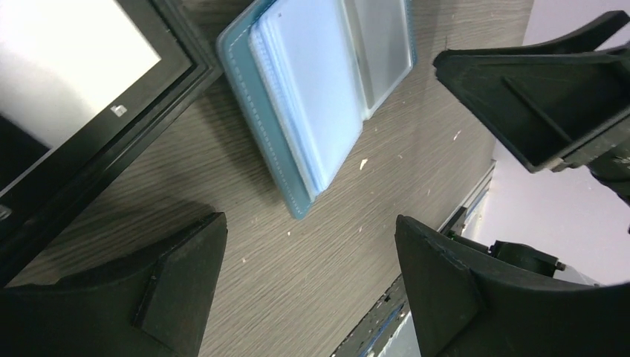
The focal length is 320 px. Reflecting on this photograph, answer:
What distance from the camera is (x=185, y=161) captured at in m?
0.129

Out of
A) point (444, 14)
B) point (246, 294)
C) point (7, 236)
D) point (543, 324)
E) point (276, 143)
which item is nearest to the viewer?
point (543, 324)

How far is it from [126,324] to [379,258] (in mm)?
282

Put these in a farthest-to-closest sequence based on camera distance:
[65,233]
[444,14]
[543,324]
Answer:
[444,14] → [65,233] → [543,324]

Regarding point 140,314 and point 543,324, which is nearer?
point 543,324

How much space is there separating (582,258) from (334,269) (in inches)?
26.70

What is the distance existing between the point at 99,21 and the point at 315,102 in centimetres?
8.6

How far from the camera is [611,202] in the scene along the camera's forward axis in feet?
1.949

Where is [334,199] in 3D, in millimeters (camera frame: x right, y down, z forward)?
(14, 14, 227)

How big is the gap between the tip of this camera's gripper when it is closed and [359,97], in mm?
81

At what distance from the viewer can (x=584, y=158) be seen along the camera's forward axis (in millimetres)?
184

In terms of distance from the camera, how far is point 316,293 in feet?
0.807

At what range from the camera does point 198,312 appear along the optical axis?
11.5cm

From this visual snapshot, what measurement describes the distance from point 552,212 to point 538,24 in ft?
1.221

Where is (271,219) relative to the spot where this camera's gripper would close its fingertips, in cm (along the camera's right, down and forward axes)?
(-2.1, 0.4, 3.1)

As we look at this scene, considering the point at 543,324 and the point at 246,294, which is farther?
the point at 246,294

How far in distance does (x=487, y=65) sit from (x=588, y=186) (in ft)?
2.016

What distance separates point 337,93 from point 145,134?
9.7cm

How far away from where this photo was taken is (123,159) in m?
0.090

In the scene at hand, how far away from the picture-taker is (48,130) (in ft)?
0.247

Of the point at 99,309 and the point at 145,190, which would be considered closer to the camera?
the point at 99,309

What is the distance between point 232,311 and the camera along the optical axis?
0.581 ft

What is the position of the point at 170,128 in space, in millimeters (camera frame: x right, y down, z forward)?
(-54, -19, 120)

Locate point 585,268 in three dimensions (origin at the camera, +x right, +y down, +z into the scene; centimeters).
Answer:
(56.4, 18.5, 66.1)

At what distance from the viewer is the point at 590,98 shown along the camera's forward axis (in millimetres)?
168

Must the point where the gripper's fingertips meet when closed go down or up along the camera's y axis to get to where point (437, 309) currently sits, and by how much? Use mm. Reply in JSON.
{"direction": "down", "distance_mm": 22}

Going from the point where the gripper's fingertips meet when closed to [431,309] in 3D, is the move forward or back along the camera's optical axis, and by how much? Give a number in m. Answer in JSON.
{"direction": "back", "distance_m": 0.044}
